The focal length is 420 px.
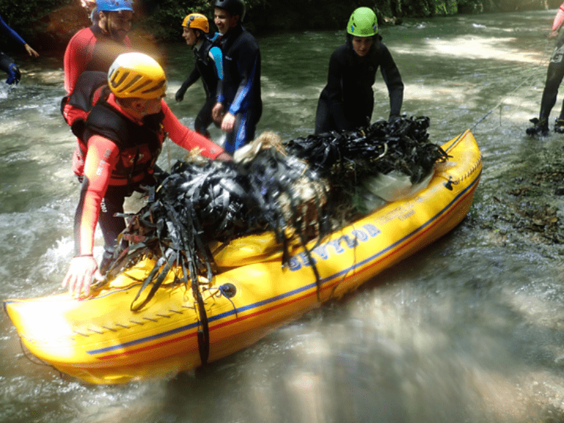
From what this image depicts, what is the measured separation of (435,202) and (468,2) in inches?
911

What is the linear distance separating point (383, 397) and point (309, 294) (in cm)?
76

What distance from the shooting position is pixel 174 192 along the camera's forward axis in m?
2.78

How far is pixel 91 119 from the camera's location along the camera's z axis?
2.35 meters

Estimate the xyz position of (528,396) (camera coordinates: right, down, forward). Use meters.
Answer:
(1.42, 1.07, 2.44)

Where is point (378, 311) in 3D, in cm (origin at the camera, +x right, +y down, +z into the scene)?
(71, 74, 311)

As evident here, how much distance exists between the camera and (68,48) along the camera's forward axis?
122 inches

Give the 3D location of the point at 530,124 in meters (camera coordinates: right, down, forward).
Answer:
(3.67, -1.28, 6.28)

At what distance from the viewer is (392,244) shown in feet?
10.3

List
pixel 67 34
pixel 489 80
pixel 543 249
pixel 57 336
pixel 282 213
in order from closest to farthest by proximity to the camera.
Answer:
pixel 57 336, pixel 282 213, pixel 543 249, pixel 489 80, pixel 67 34

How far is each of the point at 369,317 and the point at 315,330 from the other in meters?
0.43

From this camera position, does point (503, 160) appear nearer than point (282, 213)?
No

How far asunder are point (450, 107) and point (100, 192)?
6.59 meters

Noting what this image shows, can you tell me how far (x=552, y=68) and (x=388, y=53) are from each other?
2990 millimetres

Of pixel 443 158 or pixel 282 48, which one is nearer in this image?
pixel 443 158

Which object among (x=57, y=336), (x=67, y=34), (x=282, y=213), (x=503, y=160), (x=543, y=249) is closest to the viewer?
(x=57, y=336)

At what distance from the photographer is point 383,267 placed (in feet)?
10.5

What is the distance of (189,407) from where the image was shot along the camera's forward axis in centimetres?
247

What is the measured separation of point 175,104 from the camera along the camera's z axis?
7543mm

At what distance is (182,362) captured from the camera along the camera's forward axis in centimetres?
251

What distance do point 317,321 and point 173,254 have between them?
3.75ft

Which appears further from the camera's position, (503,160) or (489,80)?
(489,80)

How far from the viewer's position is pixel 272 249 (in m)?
2.82
